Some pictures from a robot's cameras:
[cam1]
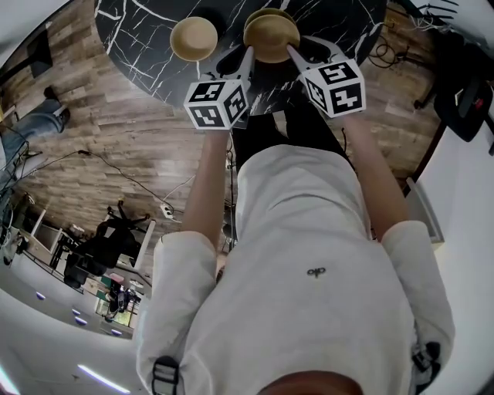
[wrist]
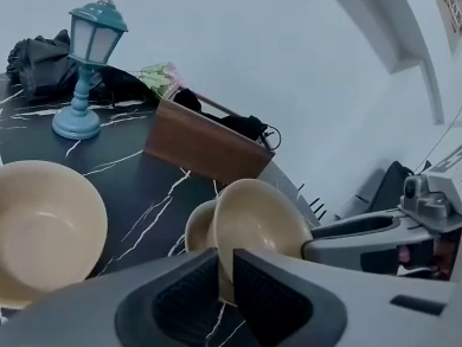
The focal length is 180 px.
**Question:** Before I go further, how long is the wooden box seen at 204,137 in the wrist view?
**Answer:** 0.194 m.

